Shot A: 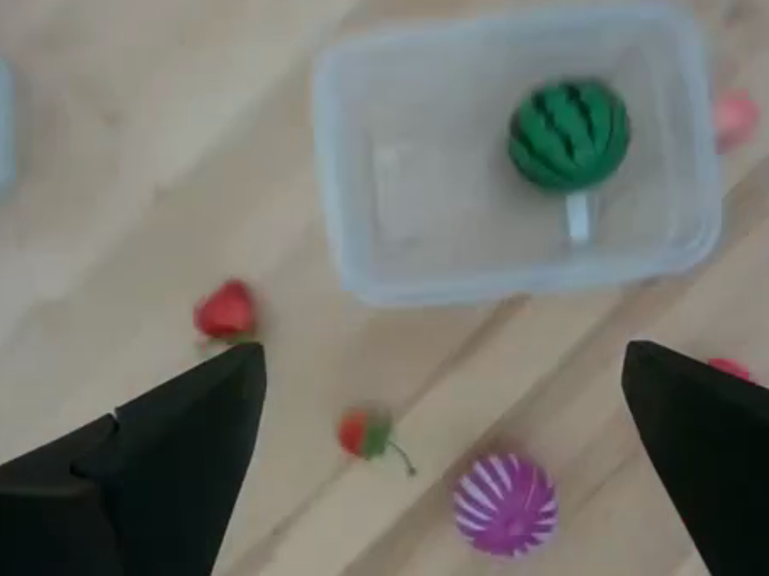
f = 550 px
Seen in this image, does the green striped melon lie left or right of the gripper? Right
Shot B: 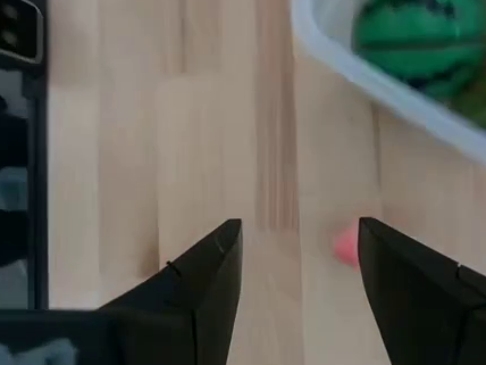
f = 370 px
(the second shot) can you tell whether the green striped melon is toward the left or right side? Right
